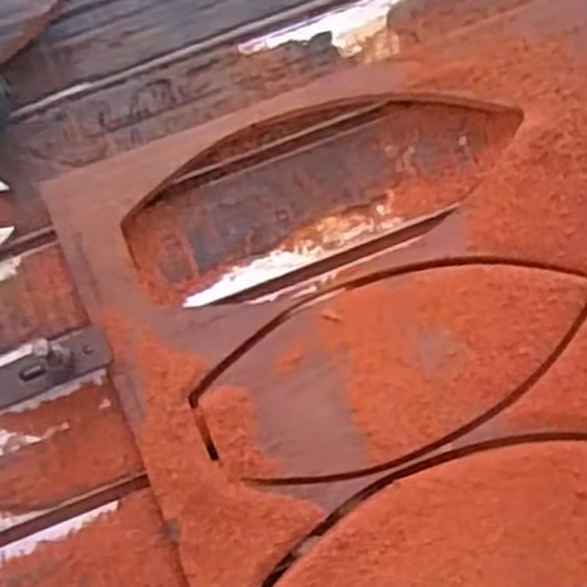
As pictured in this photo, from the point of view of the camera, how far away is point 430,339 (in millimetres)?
648

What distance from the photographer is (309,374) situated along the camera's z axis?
643 millimetres

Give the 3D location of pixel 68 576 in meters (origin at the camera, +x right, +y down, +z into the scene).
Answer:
(-0.156, 0.197, 0.614)

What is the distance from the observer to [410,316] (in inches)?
25.70

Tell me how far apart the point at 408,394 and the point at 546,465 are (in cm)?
10.7

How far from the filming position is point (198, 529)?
607 mm

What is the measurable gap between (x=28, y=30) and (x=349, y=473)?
1.371 ft

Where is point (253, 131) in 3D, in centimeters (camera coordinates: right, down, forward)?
(-3.0, -12.1, 70.8)

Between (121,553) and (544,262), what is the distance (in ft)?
1.21

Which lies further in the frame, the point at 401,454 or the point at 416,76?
the point at 416,76

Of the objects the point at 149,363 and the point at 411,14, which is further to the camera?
the point at 411,14

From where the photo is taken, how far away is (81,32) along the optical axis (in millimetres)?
745

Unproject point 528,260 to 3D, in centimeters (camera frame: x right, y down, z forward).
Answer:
(17.3, -2.3, 66.5)

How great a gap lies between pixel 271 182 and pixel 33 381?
0.762 ft

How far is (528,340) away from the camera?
2.122 feet

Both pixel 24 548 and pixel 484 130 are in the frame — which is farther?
pixel 484 130

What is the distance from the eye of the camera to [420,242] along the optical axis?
26.68 inches

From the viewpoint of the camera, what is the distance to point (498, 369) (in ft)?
2.10

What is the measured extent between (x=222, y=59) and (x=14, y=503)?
14.83 inches

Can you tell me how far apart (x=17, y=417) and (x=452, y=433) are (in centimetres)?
31.4

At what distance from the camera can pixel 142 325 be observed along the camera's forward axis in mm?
656
